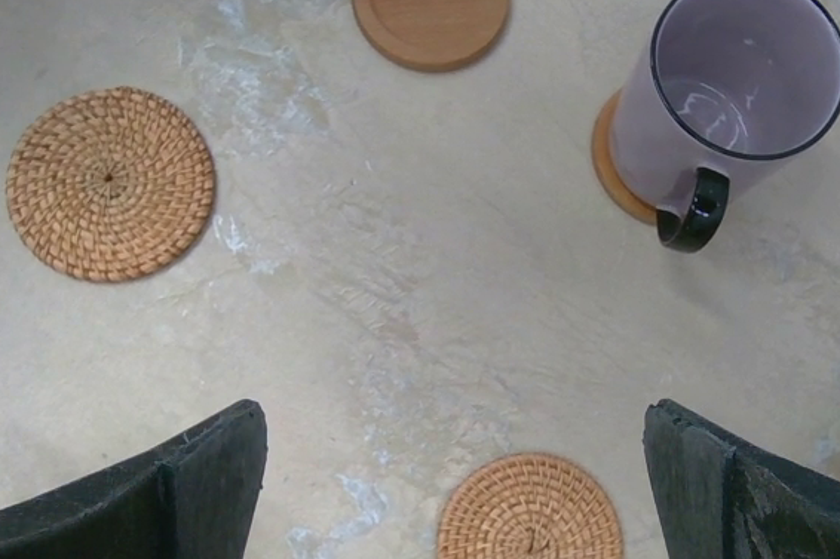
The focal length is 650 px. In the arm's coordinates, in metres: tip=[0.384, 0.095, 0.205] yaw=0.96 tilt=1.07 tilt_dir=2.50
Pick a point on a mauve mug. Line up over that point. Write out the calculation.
Mauve mug: at (735, 88)
Where the gripper would land: (438, 438)
Error right in the image ≈ 0.159 m
Error up in the image ≈ 0.186 m
Image right, in the arm's axes = (cos(yaw), sin(yaw)) = (cos(0.96), sin(0.96)) = (0.574, 0.819)
Image up, in the arm's axes = (-sin(yaw), cos(yaw)) = (-0.819, 0.574)
Move = error right × image right + error up × image up = 0.159 × (0.574, 0.819) + 0.186 × (-0.819, 0.574) = (-0.061, 0.237) m
New position = tip + move = (0.384, 0.095) + (-0.061, 0.237) = (0.323, 0.332) m
Length of the move = √((-0.061)² + 0.237²) = 0.245 m
Lined up to begin with (within 0.02 m)? 0.245 ≥ 0.02, so no
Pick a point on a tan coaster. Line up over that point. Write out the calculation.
Tan coaster: at (110, 166)
Where the gripper would land: (438, 438)
Error right in the image ≈ -0.177 m
Error up in the image ≈ 0.143 m
Image right, in the arm's axes = (cos(yaw), sin(yaw)) = (cos(0.96), sin(0.96)) = (0.574, 0.819)
Image up, in the arm's axes = (-sin(yaw), cos(yaw)) = (-0.819, 0.574)
Move = error right × image right + error up × image up = -0.177 × (0.574, 0.819) + 0.143 × (-0.819, 0.574) = (-0.219, -0.063) m
New position = tip + move = (0.384, 0.095) + (-0.219, -0.063) = (0.165, 0.032) m
Length of the move = √((-0.219)² + (-0.063)²) = 0.228 m
Lined up to begin with (within 0.02 m)? 0.228 ≥ 0.02, so no
